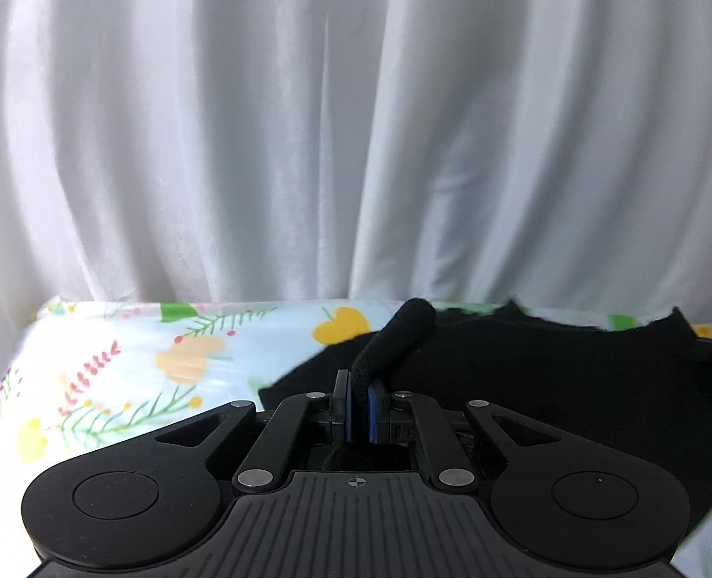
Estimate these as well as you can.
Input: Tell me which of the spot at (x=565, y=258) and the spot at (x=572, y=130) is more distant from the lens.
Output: the spot at (x=565, y=258)
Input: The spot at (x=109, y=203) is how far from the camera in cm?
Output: Roughly 32.8 cm.
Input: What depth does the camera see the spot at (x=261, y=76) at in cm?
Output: Somewhere near 26.6 cm.
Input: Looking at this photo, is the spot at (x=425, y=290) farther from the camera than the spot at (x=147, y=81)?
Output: yep
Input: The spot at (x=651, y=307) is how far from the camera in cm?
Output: I'd say 42.9 cm.
